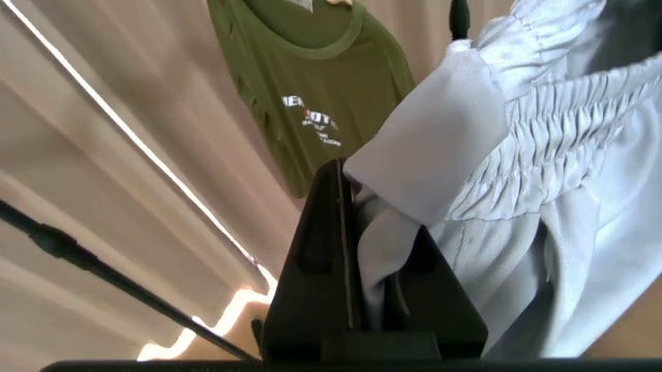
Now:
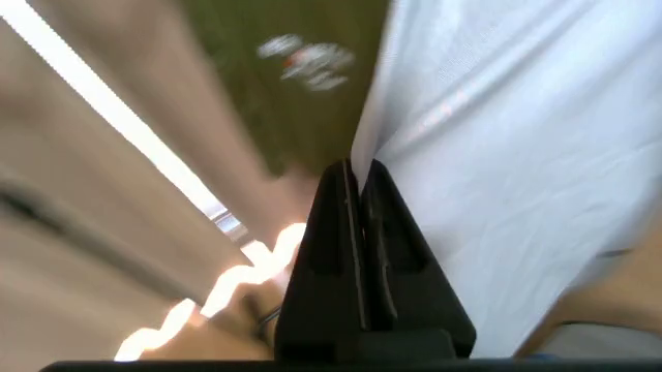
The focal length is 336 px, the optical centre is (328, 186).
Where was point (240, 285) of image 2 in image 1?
[250, 303]
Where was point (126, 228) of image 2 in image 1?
[149, 248]
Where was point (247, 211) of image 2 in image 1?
[261, 237]
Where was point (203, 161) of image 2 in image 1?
[222, 190]
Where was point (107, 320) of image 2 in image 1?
[124, 330]
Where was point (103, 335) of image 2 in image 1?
[121, 343]
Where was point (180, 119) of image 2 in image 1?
[204, 153]
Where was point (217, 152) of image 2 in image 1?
[236, 182]
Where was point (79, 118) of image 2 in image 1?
[116, 150]
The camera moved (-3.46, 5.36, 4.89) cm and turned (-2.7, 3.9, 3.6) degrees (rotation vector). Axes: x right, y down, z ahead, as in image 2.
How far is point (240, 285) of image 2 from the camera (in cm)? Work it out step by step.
Match in image 1: (250, 303)
Lens distortion: small
With the camera's turn undone = (250, 303) rotated by (2.7, -3.9, -3.6) degrees = (234, 293)
Parallax in y = 293 - 285 = 8 px, too small to triangulate
Estimated depth ≈ 114.4 cm
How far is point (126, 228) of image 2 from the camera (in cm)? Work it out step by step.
Match in image 1: (149, 248)
Lens distortion: small
With the camera's turn undone = (149, 248) rotated by (2.7, -3.9, -3.6) degrees = (124, 246)
Parallax in y = 246 - 228 = 18 px
Pixels from centre = 246 - 186 = 60 px
Depth = (focal length · move down - pixels from centre · move ahead) / parallax = (336 · 5.36 - 60 · 4.89) / 18 = (1800.96 - 293.4) / 18 = 1507.56 / 18 = 83.8 cm
